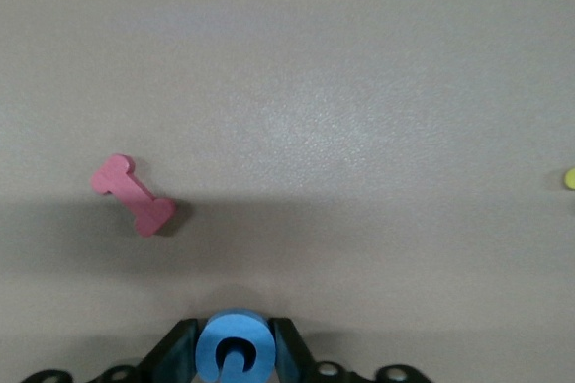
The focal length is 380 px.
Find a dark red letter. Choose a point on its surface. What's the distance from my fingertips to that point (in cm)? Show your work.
Where the fingertips would meet: at (235, 335), depth ≈ 16.4 cm
Dark red letter: at (134, 195), depth ≈ 14.0 cm
Ahead = object depth − fingertip depth = 14.0 − 16.4 = -2.4 cm
Right of the fingertips ≈ -3.5 cm
Down from the fingertips ≈ -6.0 cm
Total distance = √(ahead² + right² + down²) = √((-2.4)² + (-3.5)² + (-6.0)²) = 7.3 cm
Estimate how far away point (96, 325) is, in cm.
14.7
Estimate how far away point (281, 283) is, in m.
0.148
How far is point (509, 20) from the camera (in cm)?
14.4
